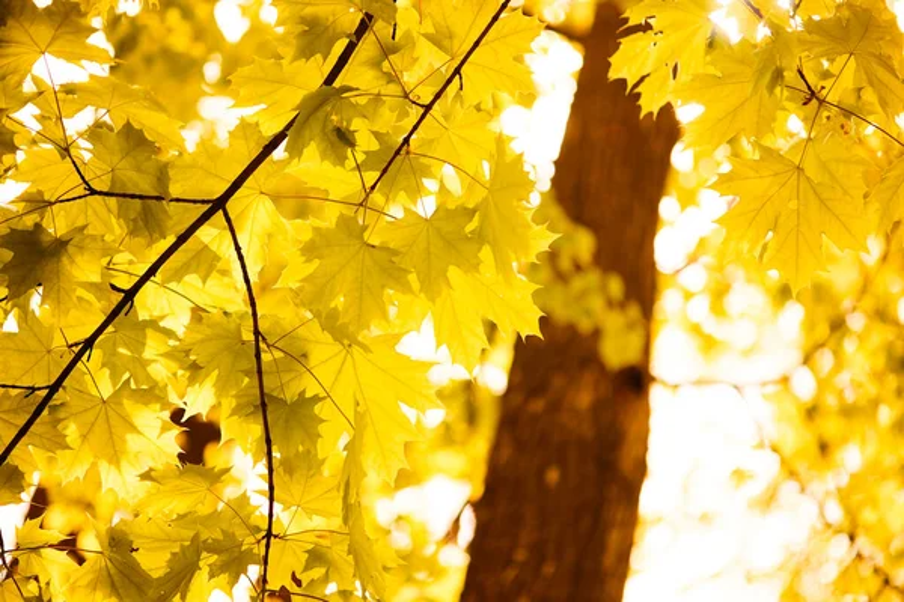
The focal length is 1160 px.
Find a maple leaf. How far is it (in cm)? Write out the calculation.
Location: (788, 214)
Opposite edges: (722, 176), (861, 249)
Size in pixels = √((861 − 722)² + (249 − 176)²) = 157 px
Real size ≈ 13.7 cm
Depth = focal length × real size / size in pixels = 1160 × 13.7 / 157 = 101.2 cm
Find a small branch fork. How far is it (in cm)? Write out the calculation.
Location: (259, 392)
Opposite edges: (223, 208), (265, 590)
Size in pixels = √((265 − 223)² + (590 − 208)²) = 384 px
Real size ≈ 30.8 cm
Depth = focal length × real size / size in pixels = 1160 × 30.8 / 384 = 93.0 cm
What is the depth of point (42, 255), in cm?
97.7
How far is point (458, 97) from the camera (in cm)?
106.5
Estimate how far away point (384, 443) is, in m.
1.022
